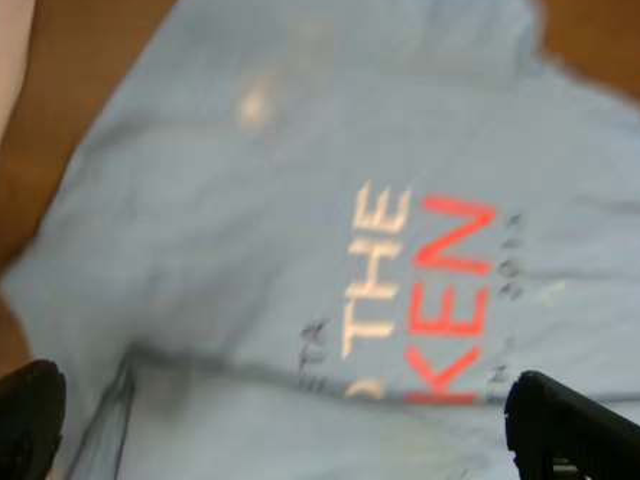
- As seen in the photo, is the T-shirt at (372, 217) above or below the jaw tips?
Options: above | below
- above
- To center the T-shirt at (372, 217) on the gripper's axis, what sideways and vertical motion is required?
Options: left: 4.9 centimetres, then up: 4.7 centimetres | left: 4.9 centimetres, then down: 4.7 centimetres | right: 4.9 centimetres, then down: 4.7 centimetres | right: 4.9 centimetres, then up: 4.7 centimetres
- right: 4.9 centimetres, then down: 4.7 centimetres
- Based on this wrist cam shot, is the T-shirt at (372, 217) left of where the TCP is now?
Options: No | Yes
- No
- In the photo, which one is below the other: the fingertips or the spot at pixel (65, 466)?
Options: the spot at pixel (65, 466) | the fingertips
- the spot at pixel (65, 466)
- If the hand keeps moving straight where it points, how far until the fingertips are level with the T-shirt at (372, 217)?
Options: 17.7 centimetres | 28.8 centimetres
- 17.7 centimetres
